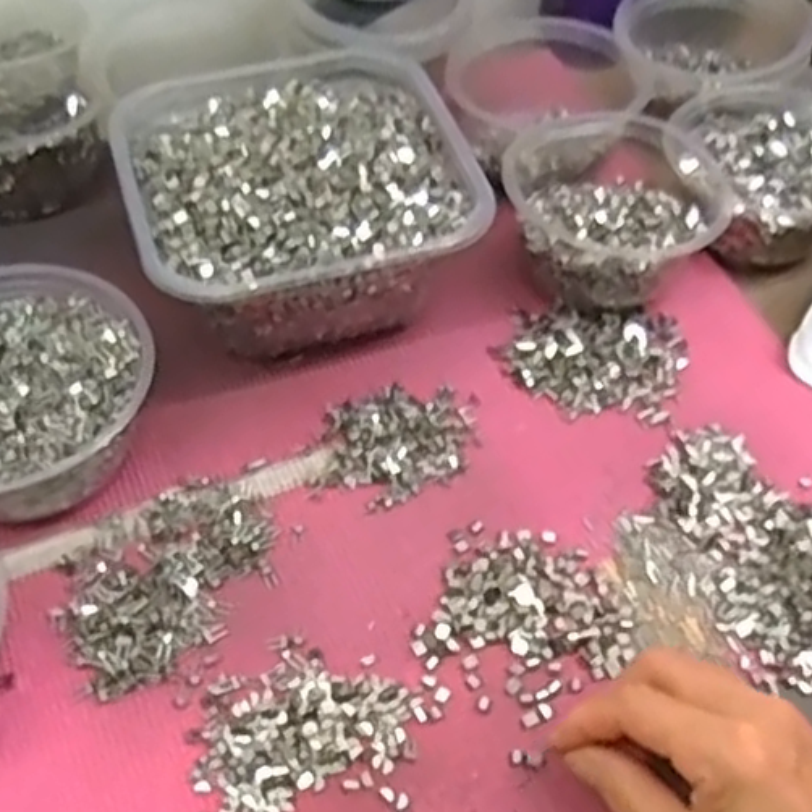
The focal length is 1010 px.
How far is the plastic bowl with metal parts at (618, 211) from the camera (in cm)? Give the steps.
Opposite edges: (505, 193), (732, 193)
Physical size ≈ 12.5 cm
Apparent size = 732 - 505 = 227 px
Depth = focal length · physical size / apparent size = 1010 · 12.5 / 227 = 55.6 cm
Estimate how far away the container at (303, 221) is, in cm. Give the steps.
Opposite edges: (135, 245), (478, 162)
Physical size ≈ 19.0 cm
Apparent size = √((478 - 135)² + (245 - 162)²) = 353 px
Depth = focal length · physical size / apparent size = 1010 · 19.0 / 353 = 54.4 cm
